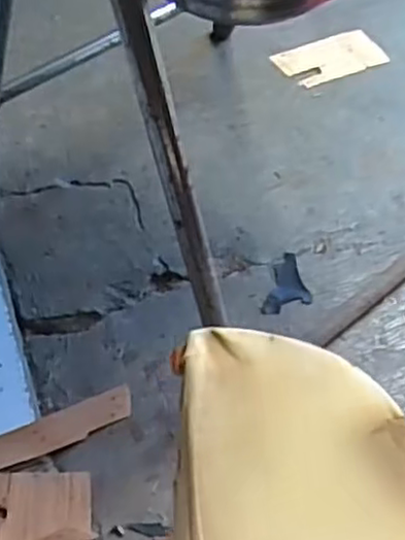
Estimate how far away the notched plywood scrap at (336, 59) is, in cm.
100.6
